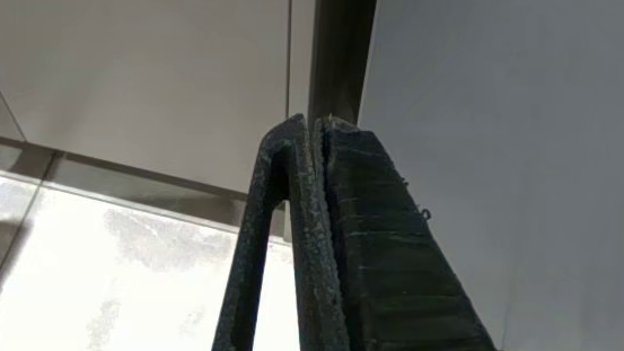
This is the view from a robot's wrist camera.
is pixel (579, 26) behind pixel (536, 124) depth-wise
Return a boolean. -> false
From where this photo was taken, how far away is pixel (160, 84)? -> approx. 650 mm
Could you work out the distance between pixel (160, 84) and pixel (601, 298)? -> approx. 415 mm
From where the camera stands, is pixel (601, 298) or pixel (24, 94) closer? -> pixel (601, 298)
Guess how far pixel (217, 134) is from the lens. -> approx. 701 mm
Camera distance of pixel (577, 49)? -> approx. 383 mm
How far off is pixel (577, 49) from pixel (579, 26)? -> approx. 16 mm
Say how far pixel (536, 124) is from pixel (24, 94). -> approx. 507 mm
